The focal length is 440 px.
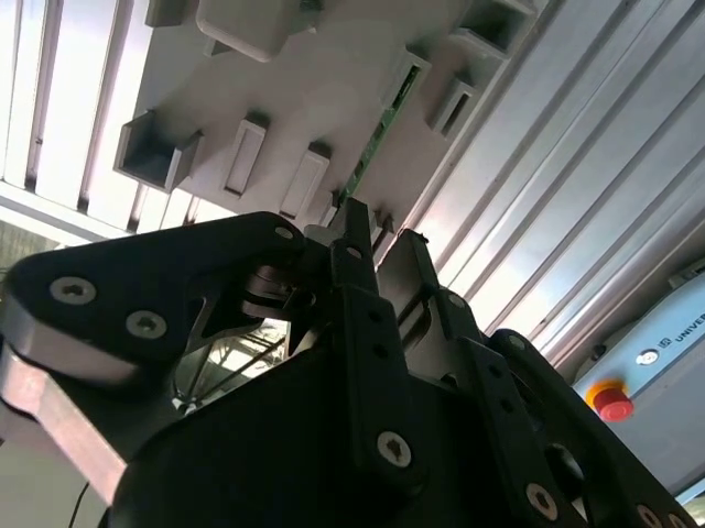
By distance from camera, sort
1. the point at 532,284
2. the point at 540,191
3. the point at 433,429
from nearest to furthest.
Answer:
the point at 433,429, the point at 540,191, the point at 532,284

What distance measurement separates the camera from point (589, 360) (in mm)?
397

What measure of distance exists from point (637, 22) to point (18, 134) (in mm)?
429

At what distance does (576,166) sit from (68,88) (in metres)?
0.364

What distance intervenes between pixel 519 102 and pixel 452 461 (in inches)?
11.05

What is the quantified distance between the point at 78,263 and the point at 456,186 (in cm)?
28.8

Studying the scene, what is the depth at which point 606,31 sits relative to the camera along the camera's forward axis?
0.274 m

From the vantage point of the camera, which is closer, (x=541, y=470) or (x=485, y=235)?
(x=541, y=470)

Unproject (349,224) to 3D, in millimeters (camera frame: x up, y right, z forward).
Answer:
(11, 0, 136)

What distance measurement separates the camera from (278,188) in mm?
323

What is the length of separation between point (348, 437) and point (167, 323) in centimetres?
3.6

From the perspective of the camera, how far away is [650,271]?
1.195 feet

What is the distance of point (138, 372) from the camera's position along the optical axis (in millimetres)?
67

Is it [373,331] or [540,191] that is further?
[540,191]

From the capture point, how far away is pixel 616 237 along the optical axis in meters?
0.348

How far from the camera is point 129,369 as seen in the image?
0.066 meters

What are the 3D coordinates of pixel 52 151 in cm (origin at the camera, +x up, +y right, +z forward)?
(8.1, -22.1, 32.0)

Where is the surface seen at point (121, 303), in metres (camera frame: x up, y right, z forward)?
(-0.007, -0.039, 0.074)

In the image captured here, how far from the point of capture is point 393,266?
151 mm

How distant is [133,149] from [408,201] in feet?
0.633

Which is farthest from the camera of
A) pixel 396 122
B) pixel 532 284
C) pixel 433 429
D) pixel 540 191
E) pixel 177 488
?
pixel 532 284

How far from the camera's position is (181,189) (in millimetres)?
333

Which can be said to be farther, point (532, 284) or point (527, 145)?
point (532, 284)
